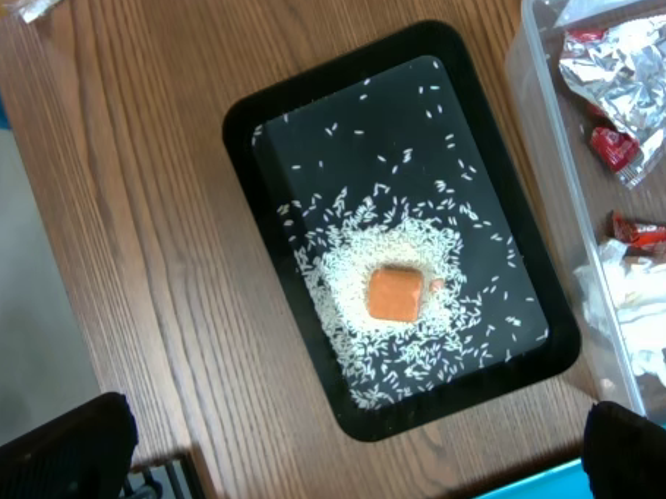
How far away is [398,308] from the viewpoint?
35.4cm

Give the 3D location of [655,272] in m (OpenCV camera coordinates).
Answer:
(0.221, 0.016, 0.312)

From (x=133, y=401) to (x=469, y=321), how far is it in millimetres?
289

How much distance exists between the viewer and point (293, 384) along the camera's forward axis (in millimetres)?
395

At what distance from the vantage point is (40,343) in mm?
1318

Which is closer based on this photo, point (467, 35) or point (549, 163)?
point (549, 163)

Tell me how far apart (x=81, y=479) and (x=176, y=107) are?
36.5 cm

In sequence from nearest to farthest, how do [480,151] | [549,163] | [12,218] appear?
[549,163], [480,151], [12,218]

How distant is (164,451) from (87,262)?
174 millimetres

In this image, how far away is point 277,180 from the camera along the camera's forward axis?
0.388 m

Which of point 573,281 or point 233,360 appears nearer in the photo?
point 573,281

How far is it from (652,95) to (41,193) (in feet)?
1.606

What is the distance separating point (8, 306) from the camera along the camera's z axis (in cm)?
132.8

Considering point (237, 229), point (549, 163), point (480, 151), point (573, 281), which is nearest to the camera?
point (549, 163)

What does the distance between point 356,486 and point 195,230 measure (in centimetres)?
25.0

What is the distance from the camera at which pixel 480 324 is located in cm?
37.0

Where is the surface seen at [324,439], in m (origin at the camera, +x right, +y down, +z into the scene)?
(-0.007, 0.157, 0.392)

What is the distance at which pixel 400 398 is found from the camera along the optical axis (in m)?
0.380

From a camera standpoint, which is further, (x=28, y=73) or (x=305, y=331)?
(x=28, y=73)

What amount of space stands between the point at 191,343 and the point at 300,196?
0.154 meters

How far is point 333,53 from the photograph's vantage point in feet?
1.252

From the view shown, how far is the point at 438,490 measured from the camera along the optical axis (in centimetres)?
38.1

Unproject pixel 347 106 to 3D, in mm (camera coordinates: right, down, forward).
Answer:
(12, -114, 379)
